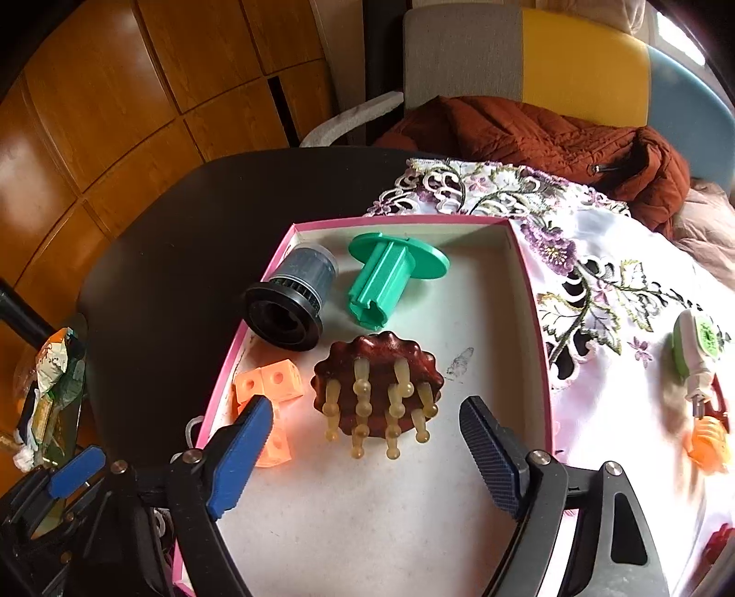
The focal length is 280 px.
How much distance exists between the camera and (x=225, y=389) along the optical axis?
161mm

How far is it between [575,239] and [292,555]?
1.091 feet

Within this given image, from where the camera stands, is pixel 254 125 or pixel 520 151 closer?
pixel 520 151

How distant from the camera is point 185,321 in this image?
240 mm

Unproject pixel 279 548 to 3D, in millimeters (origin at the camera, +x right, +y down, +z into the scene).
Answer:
(-50, 131, 118)

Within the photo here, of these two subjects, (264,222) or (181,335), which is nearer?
(181,335)

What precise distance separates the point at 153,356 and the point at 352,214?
0.832ft

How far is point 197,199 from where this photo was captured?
0.426 m

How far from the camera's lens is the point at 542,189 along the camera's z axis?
0.244 meters

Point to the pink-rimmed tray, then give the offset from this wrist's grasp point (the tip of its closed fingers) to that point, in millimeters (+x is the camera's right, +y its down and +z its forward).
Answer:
(395,222), offset (23, -116, 87)

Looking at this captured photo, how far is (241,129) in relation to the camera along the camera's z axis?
0.754m

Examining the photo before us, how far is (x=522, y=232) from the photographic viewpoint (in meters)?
0.215

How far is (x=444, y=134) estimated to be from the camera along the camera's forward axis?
0.505 meters

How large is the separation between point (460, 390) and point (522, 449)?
0.272ft

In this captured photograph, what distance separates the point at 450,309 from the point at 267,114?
1.074 meters

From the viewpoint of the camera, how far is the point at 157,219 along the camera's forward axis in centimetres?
44.1

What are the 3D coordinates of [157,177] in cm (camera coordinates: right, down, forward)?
(-61.9, -42.9, 58.6)
